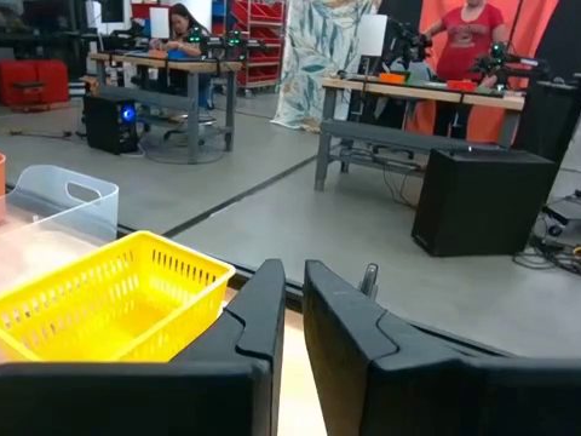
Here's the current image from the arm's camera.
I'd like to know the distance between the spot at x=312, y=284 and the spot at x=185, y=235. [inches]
80.0in

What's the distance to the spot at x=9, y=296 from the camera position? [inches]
10.2in

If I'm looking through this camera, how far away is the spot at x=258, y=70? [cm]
447.0cm

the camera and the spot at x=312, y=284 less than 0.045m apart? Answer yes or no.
no

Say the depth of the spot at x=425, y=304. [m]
1.697m

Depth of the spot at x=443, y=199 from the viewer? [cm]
188.4cm

